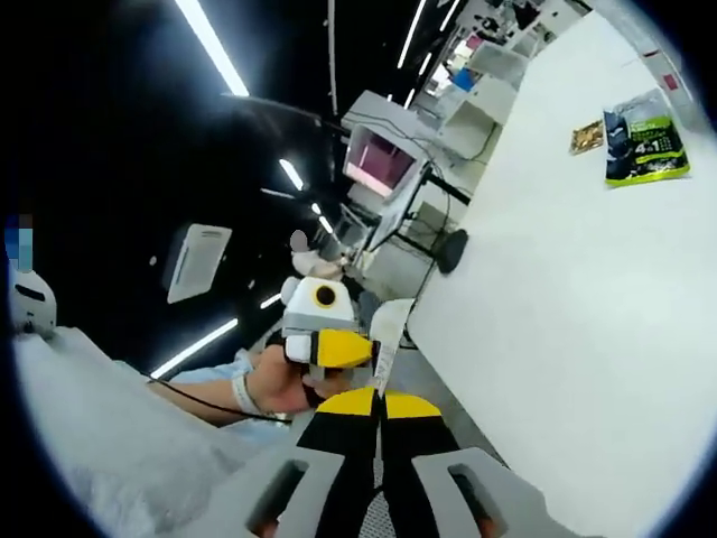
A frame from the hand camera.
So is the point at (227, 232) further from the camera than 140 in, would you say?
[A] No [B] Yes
A
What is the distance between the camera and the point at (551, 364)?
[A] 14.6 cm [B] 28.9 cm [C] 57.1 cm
A
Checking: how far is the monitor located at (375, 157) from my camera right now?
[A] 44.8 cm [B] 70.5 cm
B
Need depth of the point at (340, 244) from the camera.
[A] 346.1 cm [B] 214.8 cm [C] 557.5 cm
C
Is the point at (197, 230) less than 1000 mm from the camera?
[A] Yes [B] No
B
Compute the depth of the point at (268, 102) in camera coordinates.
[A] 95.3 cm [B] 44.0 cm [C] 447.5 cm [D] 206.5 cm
B
